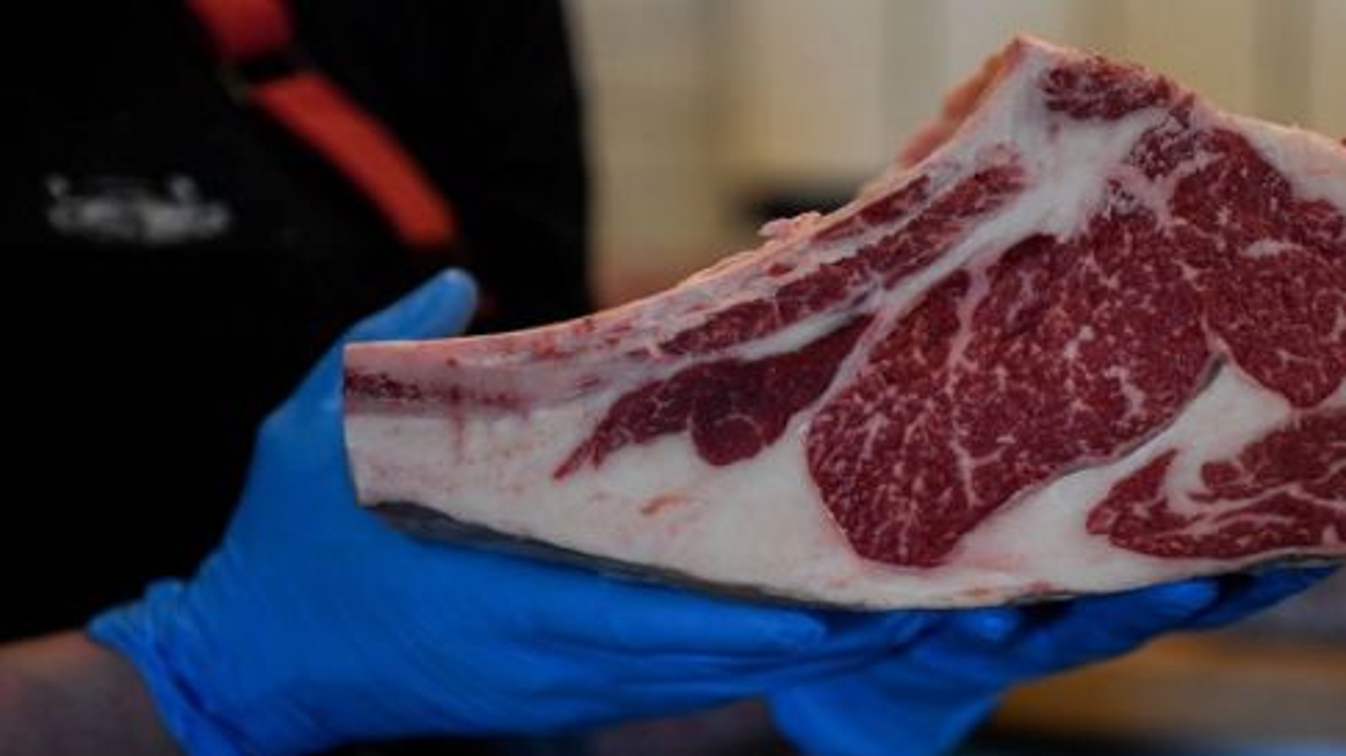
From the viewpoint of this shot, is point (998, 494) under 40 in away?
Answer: yes
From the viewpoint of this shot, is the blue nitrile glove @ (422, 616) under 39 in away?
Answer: yes
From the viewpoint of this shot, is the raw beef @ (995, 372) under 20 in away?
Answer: no
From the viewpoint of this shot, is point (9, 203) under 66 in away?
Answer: yes
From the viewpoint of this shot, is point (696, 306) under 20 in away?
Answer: no
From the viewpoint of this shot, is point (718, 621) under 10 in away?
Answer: no
